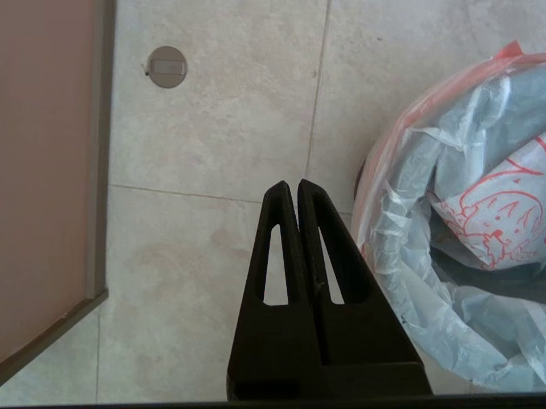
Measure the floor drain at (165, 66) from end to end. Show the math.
Real size ≈ 6.2 cm
Opposite edges: (153, 51), (180, 83)
Size in the image = √((180 - 153)² + (83 - 51)²) = 42 px
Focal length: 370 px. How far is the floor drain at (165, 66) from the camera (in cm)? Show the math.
Distance from the camera = focal length · real size / size in the image = 370 · 6.2 / 42 = 54.6 cm
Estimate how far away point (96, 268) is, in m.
0.572
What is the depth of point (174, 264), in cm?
59.7
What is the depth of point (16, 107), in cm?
37.2
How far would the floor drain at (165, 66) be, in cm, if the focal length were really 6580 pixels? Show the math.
Distance from the camera = focal length · real size / size in the image = 6580 · 6.2 / 42 = 971.3 cm
